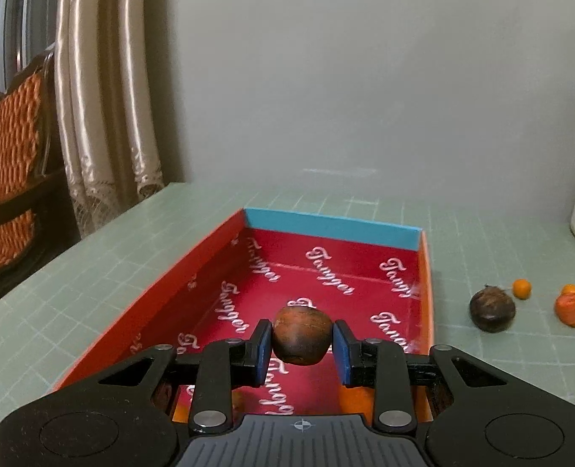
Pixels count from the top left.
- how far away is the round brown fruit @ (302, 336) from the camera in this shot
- 12.9 cm.
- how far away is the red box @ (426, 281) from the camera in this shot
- 18.6 cm.
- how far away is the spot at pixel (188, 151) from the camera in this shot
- 61.7 cm.
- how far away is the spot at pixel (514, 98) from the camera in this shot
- 35.5 cm.
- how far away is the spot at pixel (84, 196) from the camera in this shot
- 54.5 cm.
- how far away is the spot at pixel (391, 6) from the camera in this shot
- 37.1 cm.
